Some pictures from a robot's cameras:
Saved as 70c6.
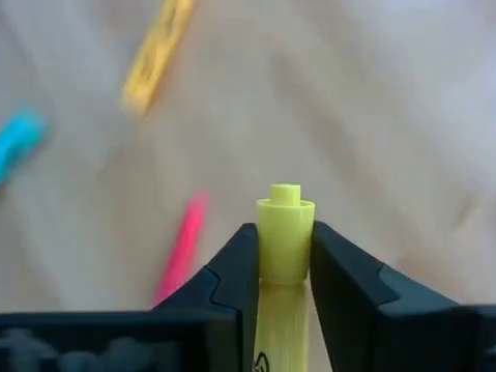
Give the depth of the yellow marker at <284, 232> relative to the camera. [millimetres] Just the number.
96
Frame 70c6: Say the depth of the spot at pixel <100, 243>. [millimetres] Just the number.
199
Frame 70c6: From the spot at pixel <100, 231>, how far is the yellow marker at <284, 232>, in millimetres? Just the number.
143
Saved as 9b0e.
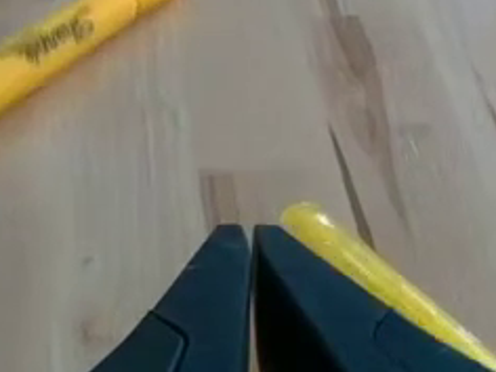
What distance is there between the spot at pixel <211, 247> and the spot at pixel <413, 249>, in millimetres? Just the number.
118
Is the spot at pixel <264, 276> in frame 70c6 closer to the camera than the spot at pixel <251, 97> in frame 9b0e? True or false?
true
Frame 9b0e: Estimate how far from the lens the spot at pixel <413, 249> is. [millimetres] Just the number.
202
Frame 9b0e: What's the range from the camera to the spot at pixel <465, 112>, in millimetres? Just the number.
232
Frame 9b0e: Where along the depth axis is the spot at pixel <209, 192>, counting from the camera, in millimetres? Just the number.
205
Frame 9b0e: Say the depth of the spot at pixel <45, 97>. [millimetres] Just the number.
218
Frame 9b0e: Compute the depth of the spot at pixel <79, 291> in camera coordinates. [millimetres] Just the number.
185
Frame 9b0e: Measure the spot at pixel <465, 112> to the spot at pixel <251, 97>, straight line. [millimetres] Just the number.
71
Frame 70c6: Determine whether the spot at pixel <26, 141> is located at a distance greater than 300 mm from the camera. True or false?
false
